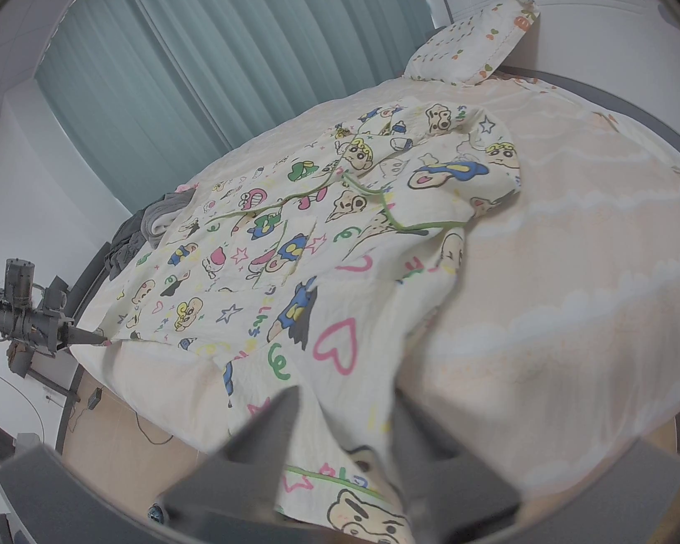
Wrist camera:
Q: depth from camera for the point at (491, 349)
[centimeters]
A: 9.0 cm.
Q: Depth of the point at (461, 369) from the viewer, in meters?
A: About 0.090 m.
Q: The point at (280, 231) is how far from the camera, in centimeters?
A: Roughly 22.9 cm.
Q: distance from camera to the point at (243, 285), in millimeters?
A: That's 194 mm.
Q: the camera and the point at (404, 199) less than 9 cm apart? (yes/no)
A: no
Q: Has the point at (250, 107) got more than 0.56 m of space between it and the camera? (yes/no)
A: yes
